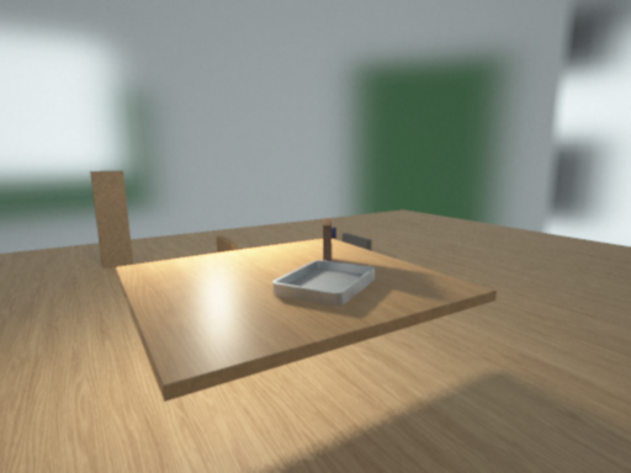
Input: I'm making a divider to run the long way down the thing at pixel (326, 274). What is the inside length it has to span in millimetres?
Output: 242
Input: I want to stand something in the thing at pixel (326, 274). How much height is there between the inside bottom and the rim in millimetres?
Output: 25
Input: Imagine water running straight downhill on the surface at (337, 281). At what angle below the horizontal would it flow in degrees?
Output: 1
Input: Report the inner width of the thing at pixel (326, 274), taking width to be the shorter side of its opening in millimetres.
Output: 186
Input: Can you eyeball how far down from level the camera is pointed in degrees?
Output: 12
